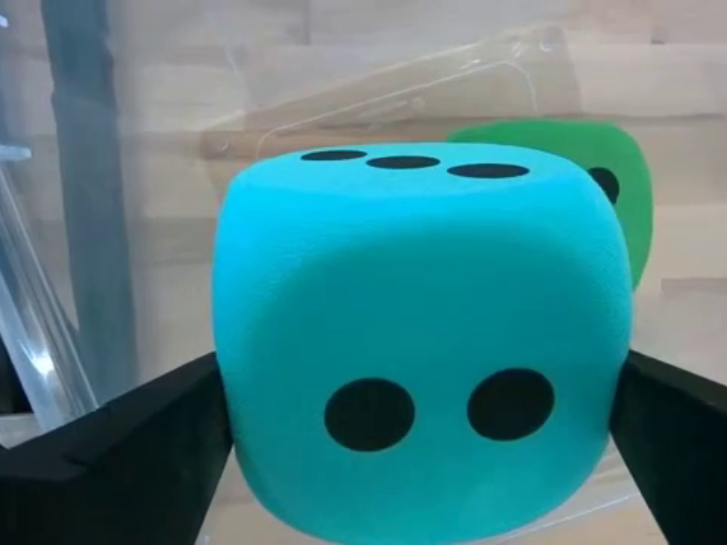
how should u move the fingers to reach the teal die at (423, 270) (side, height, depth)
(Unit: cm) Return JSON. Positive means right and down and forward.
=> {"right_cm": -0.3, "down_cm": -3.0, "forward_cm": -2.3}
